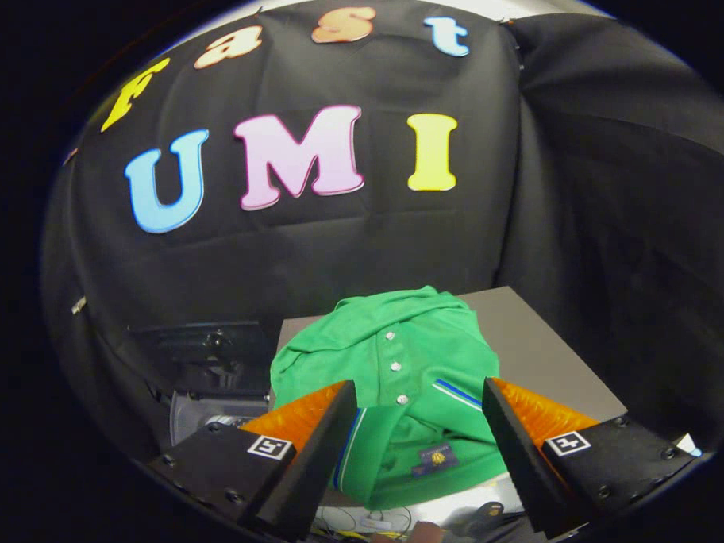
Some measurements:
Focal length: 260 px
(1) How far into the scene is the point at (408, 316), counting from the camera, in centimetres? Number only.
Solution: 31
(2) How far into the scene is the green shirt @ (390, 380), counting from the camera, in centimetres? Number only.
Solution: 24
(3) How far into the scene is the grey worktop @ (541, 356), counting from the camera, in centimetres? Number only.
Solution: 26
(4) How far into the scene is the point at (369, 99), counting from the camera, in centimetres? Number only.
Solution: 58
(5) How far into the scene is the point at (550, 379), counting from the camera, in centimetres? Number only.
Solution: 22
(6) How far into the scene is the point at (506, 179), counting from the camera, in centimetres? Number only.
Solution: 72
